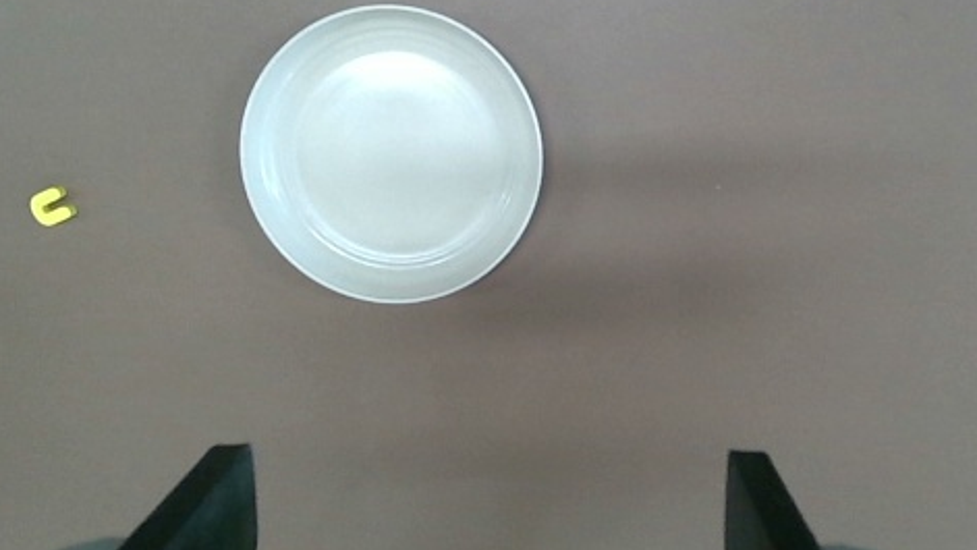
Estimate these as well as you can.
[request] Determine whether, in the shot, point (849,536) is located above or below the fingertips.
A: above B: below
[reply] B: below
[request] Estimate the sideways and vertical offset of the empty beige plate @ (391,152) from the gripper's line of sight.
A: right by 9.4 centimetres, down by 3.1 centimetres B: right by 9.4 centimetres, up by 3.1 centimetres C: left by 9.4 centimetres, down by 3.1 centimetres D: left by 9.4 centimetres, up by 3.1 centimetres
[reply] D: left by 9.4 centimetres, up by 3.1 centimetres
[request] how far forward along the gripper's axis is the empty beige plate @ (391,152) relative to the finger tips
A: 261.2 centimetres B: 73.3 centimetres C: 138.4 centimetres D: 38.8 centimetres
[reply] D: 38.8 centimetres
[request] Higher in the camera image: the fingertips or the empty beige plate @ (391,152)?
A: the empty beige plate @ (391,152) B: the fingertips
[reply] A: the empty beige plate @ (391,152)
